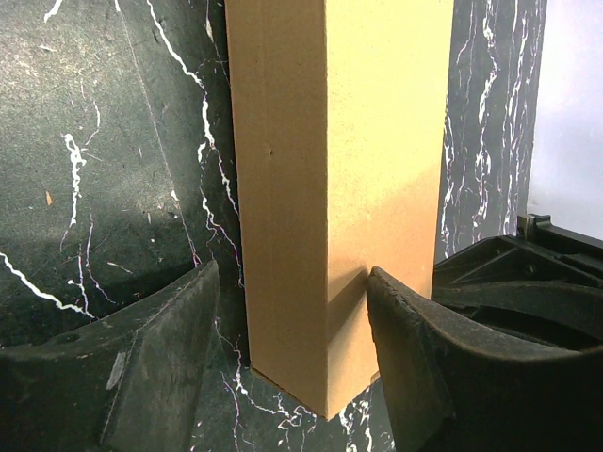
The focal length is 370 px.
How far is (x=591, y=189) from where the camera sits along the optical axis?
588 mm

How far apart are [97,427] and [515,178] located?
58.7 centimetres

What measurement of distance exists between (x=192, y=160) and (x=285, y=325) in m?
0.074

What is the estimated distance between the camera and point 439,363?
75 millimetres

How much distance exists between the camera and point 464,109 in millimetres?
334

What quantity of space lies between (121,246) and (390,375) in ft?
0.321

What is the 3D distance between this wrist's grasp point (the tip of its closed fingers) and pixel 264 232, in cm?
2.0

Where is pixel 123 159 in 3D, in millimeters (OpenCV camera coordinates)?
(-57, -23, 122)

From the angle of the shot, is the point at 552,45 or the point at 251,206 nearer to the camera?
the point at 251,206

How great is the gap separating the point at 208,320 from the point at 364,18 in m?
0.116

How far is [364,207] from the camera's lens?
0.140 metres

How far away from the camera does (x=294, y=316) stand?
0.145 metres

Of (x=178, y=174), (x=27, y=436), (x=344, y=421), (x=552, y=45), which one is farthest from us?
(x=552, y=45)

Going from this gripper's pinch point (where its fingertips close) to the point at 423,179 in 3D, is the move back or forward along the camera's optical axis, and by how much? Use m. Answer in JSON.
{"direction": "forward", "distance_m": 0.023}

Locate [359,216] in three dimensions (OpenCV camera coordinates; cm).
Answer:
(2.4, -0.5, 13.8)

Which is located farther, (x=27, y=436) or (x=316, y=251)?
(x=316, y=251)

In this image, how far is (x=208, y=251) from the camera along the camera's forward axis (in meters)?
0.153

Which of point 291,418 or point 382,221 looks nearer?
point 382,221

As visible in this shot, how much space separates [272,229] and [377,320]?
0.051 meters

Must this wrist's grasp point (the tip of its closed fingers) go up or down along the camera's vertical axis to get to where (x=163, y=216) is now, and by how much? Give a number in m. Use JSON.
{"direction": "up", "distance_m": 0.023}

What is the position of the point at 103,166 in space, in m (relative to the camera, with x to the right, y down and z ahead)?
(-0.061, -0.020, 0.117)

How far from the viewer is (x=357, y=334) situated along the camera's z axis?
0.153 meters

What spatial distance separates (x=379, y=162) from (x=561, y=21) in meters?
0.586

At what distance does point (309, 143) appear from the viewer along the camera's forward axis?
0.396 feet

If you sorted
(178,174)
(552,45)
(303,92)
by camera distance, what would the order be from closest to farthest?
(303,92)
(178,174)
(552,45)

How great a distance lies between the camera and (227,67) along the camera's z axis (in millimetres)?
144

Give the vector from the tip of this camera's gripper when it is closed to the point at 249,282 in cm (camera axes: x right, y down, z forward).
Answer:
(-1.8, 0.4, 1.0)
